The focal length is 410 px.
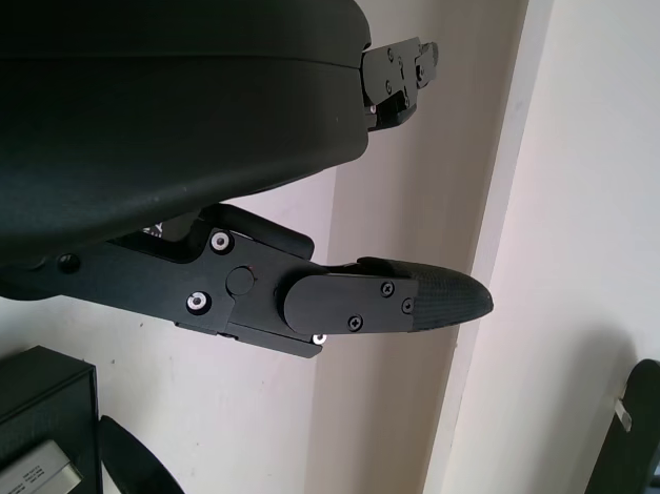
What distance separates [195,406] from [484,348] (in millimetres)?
302

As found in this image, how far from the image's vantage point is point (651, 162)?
14.72 inches

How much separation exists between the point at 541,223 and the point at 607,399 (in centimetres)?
22.5

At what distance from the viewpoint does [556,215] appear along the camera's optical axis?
0.39 metres

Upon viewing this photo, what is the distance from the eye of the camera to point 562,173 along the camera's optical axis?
376mm

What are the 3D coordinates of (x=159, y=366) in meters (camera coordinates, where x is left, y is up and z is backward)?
(0.091, -0.064, -0.220)

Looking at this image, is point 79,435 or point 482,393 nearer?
point 79,435

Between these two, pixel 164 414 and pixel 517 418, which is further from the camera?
pixel 517 418

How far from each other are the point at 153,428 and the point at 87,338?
0.07 metres

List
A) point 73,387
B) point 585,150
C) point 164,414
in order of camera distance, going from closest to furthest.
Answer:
1. point 73,387
2. point 164,414
3. point 585,150

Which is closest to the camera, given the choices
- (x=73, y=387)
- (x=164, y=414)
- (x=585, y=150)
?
(x=73, y=387)

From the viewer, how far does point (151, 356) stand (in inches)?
8.40

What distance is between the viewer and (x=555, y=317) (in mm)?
420

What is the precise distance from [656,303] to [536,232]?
15.3 cm

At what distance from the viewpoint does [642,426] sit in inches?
16.23

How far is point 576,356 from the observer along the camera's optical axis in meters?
0.43

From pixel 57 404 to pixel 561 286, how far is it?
1.383ft

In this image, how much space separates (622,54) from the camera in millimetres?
347

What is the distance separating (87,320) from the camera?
0.574 ft

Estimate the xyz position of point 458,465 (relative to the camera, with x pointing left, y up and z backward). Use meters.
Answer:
(-0.149, -0.254, -0.478)

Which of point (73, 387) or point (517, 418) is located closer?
point (73, 387)

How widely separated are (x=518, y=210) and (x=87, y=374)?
0.36 m

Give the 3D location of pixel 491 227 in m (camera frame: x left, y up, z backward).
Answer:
(-0.141, 0.017, -0.362)
